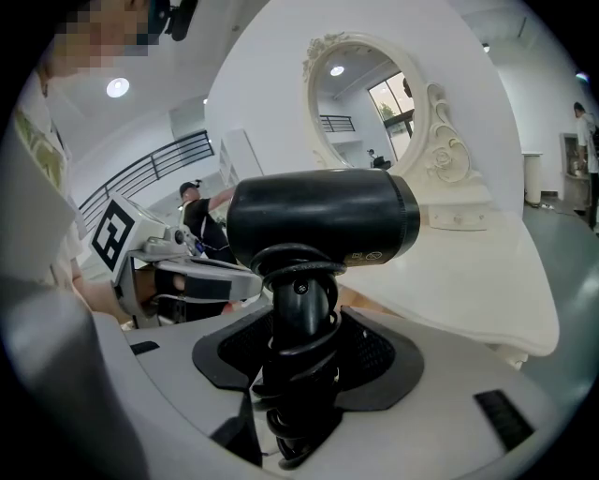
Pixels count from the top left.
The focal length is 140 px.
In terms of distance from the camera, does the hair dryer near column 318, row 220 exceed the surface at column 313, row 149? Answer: Nope
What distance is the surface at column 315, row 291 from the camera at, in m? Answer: Roughly 0.089 m.
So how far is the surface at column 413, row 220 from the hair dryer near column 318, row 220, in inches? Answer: approx 2.7 in
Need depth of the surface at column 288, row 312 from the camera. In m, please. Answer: The surface at column 288, row 312 sits about 0.085 m away.
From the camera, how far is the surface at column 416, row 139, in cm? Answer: Its depth is about 32.4 cm.
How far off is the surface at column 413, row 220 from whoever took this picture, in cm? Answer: Roughly 8.5 cm.
